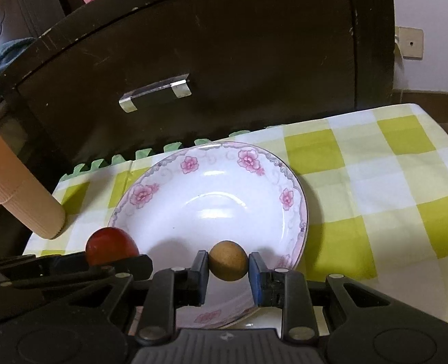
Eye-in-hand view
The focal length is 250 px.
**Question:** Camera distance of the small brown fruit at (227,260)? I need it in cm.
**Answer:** It's roughly 13.2 centimeters from the lens.

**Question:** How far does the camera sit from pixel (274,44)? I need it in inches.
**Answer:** Roughly 8.9 inches.

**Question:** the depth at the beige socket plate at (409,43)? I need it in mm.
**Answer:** Looks like 469 millimeters.

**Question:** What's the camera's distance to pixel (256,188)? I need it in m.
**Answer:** Around 0.231 meters.

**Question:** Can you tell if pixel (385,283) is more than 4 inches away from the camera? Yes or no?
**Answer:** Yes

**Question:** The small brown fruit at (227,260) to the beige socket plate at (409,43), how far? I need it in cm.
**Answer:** ~73.4 centimeters

